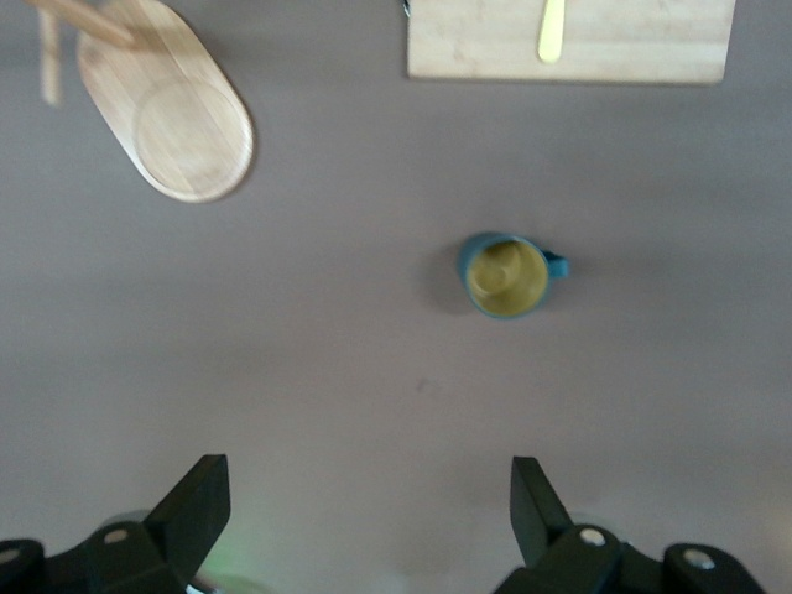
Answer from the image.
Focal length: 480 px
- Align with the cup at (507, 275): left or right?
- Right.
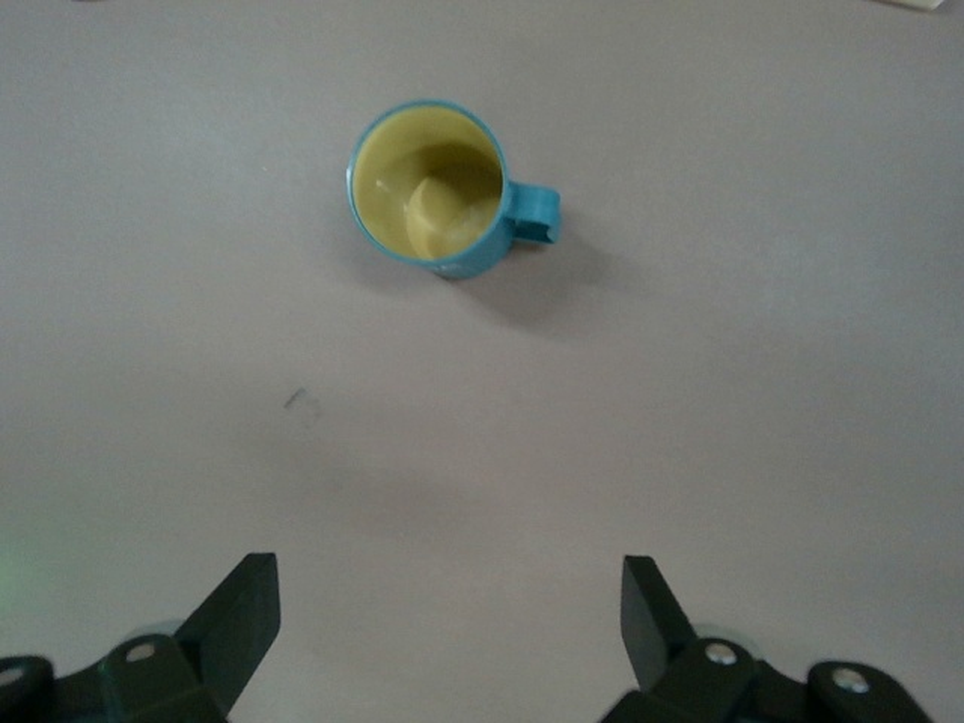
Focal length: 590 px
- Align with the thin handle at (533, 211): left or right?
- Right.
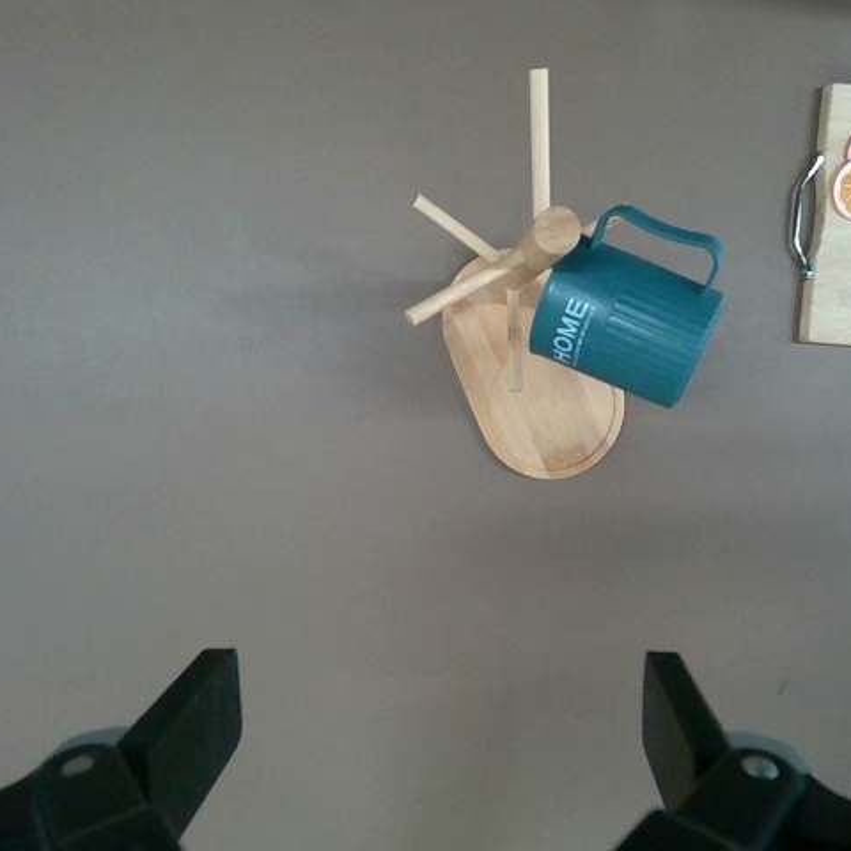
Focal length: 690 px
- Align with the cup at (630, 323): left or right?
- Right.
